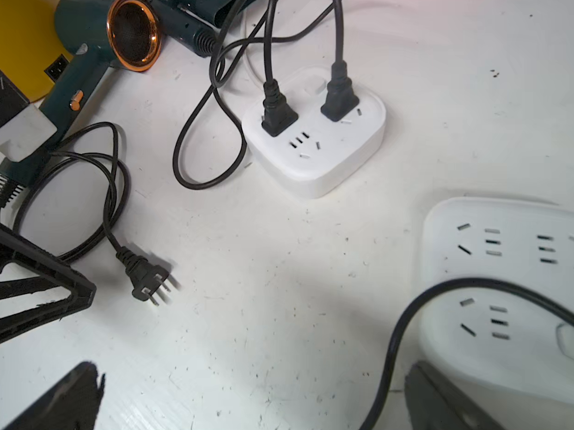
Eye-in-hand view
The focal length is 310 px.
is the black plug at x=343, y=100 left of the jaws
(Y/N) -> N
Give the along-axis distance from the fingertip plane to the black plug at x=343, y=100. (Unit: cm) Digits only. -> 17.8
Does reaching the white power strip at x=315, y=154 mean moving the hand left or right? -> right
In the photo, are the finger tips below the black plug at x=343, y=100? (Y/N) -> Y
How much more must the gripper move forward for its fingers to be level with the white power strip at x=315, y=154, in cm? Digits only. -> 16.2
